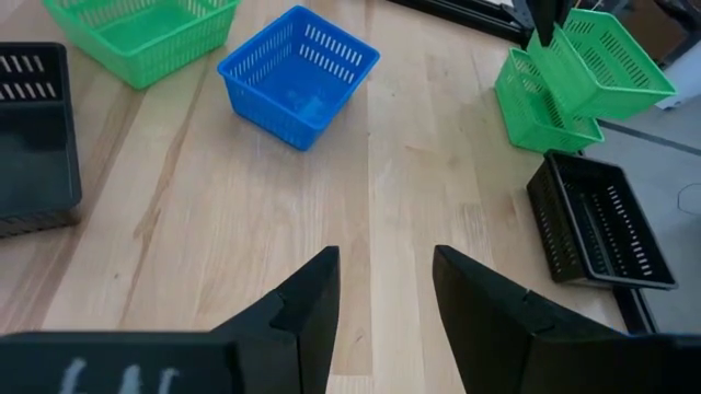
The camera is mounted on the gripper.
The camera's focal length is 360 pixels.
**Compute the depth of the spot at pixel [651, 148] in camera coordinates. In centimeters, please. A rough figure will do. Number only.**
231

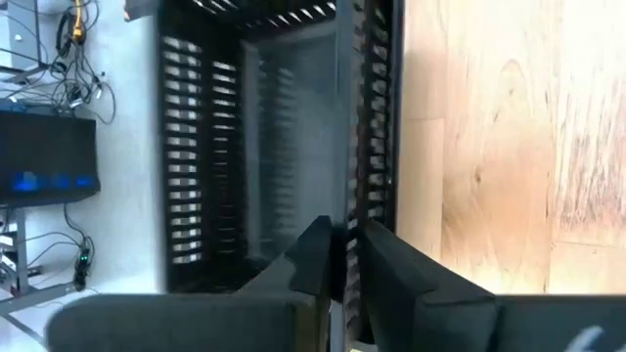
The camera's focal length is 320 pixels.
**Compute the depth of the spot at pixel [11, 179] in camera coordinates. In centimeters, please. A rough figure will do. Number only.**
157

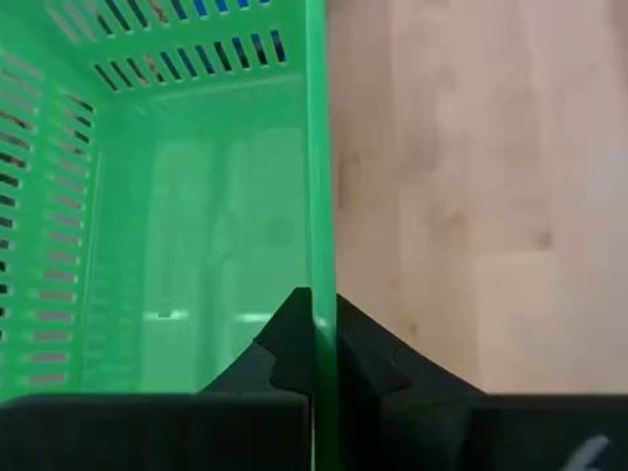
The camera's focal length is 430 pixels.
**Compute the depth of the spot at pixel [100, 179] in camera coordinates. In centimeters, please. A rough figure will do. Number only.**
19

